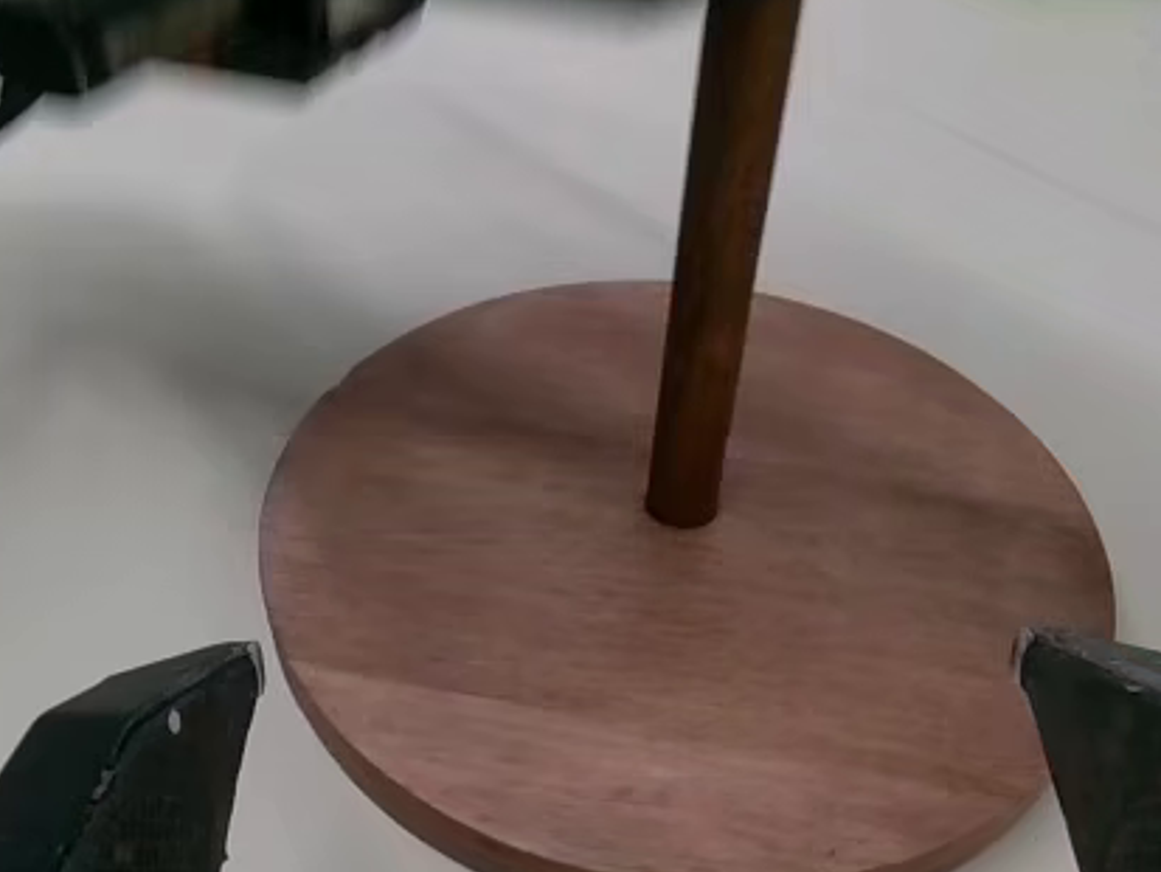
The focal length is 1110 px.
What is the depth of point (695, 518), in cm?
18.4
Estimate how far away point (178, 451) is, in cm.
21.5
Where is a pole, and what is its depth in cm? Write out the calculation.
Location: (732, 178)
Edge pixels: (681, 225), (761, 239)
Span in the image = sqrt((761 - 681)^2 + (239 - 225)^2) = 81 px
True span ≈ 1.1 cm
Distance from the camera = focal length * true span / span in the image = 1110 * 1.1 / 81 = 15.1 cm
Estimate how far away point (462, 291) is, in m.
0.256
